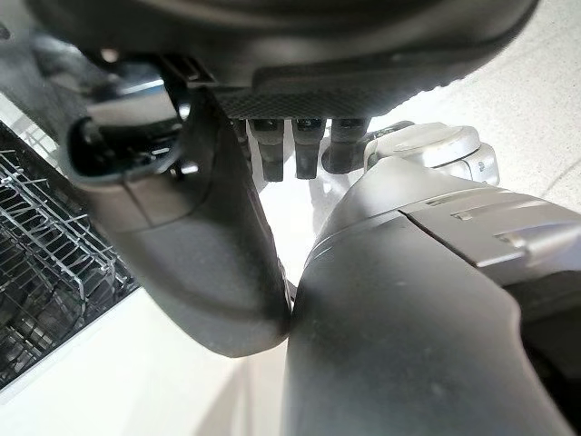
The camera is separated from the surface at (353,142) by 14 cm.
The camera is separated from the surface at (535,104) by 52 cm.
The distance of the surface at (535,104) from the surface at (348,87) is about 68 cm.
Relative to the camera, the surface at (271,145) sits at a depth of 14 cm.
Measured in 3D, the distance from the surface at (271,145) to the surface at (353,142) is 4 cm.
